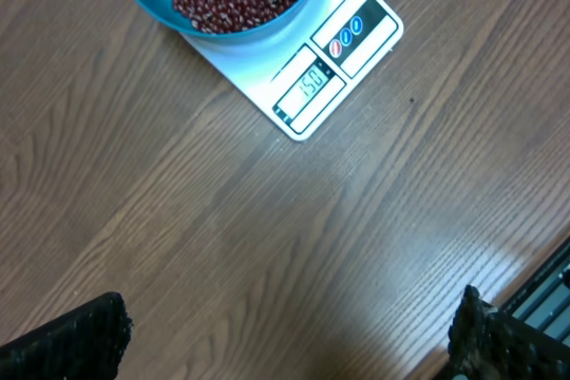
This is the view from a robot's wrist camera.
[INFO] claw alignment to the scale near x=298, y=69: Right 0.2 cm / up 3.3 cm.
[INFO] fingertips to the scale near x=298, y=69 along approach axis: 27.5 cm.
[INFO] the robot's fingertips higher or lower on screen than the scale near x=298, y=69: Lower.
